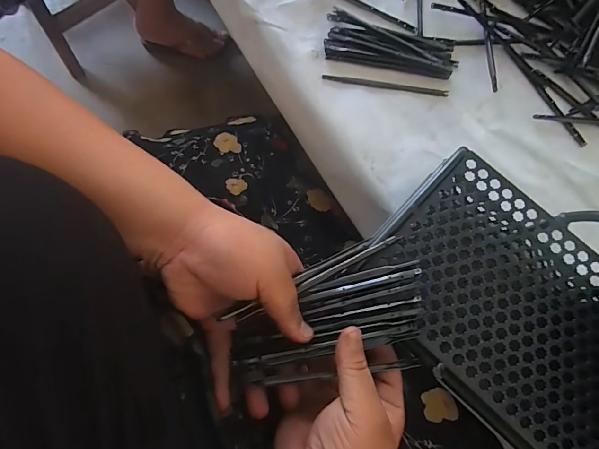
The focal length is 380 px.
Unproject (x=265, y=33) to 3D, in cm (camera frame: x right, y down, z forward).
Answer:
(-3.9, -21.7, 42.8)

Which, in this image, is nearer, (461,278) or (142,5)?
(461,278)

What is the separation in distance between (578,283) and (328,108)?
10.66 inches

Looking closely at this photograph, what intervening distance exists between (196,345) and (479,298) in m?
0.20

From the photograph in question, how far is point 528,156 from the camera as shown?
0.39 m

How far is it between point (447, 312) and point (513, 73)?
29.3cm

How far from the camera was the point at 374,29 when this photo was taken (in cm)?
41.4

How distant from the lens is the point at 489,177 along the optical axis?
300 mm

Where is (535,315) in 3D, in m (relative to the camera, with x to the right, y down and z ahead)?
(0.172, 0.066, 0.274)

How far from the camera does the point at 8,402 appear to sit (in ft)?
0.46

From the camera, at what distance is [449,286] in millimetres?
278

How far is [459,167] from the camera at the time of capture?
300 mm

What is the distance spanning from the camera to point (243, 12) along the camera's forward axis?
1.432 feet

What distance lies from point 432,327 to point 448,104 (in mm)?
249

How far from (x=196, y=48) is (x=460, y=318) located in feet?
3.15

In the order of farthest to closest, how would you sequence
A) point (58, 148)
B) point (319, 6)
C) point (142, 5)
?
point (142, 5) → point (319, 6) → point (58, 148)

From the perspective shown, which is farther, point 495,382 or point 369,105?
point 369,105

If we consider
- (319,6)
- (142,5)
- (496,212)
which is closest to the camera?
(496,212)

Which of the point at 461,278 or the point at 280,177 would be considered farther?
the point at 280,177

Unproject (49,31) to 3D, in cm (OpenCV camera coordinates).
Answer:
(-56.9, -43.9, 85.9)

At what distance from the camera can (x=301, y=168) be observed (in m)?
0.46

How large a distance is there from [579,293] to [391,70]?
0.28 m

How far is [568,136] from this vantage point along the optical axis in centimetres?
38.8
